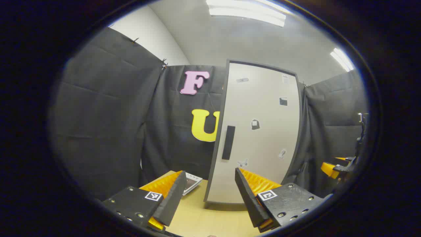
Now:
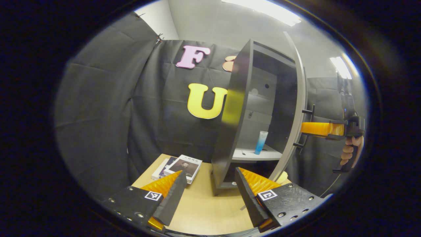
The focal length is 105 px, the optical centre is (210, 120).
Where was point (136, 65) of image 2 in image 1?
[145, 93]
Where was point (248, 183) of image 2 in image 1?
on the gripper
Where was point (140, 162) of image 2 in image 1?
[152, 177]
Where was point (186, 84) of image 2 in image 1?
[190, 110]
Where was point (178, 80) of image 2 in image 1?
[183, 107]
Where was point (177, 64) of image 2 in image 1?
[181, 91]
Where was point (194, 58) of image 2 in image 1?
[195, 84]
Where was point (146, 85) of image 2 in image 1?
[156, 111]
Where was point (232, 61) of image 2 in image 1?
hidden
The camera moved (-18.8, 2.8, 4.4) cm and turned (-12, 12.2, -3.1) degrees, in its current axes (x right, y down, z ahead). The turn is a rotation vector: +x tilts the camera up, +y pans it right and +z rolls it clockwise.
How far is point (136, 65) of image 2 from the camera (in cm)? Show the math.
In image 1: (145, 93)
Lens distortion: too large to triangulate
Depth by eye ≈ 67.5 cm
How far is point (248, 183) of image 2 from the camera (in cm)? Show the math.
In image 1: it moves with the camera, so can't triangulate
Depth by eye ≈ 9.5 cm
